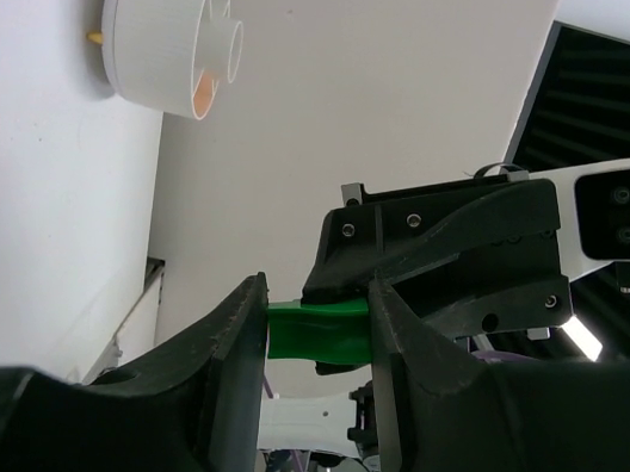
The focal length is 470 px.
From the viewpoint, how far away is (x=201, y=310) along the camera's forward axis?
0.904m

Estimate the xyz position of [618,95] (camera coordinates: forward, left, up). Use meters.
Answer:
(2.839, -1.934, 0.894)

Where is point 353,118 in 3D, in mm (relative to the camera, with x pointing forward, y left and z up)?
(766, -64, 194)

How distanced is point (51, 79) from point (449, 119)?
0.586 metres

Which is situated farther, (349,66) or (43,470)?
(349,66)

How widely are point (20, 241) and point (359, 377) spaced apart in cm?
66.0

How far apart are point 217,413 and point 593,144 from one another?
11.307 feet

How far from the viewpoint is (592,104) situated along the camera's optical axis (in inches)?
118.08

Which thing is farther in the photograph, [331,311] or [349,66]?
[349,66]

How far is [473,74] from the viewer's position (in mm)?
738

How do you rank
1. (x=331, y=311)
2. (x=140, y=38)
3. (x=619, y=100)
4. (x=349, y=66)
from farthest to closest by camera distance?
(x=619, y=100), (x=349, y=66), (x=140, y=38), (x=331, y=311)

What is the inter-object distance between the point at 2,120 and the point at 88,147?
0.145m

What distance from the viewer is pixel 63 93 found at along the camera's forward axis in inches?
15.67

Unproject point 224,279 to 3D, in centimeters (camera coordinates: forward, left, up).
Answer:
(87.8, 16.6, -8.0)

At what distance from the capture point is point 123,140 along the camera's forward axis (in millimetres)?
561

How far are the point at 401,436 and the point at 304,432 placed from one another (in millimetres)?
535

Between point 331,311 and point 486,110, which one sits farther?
point 486,110

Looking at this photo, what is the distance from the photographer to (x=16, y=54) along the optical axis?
325 millimetres

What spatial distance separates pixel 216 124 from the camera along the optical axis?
768mm

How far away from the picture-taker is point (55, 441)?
0.140 ft

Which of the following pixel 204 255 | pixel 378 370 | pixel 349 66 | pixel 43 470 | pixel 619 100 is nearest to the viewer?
pixel 43 470

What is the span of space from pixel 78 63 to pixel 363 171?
0.486 metres

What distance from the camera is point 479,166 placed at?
797 millimetres
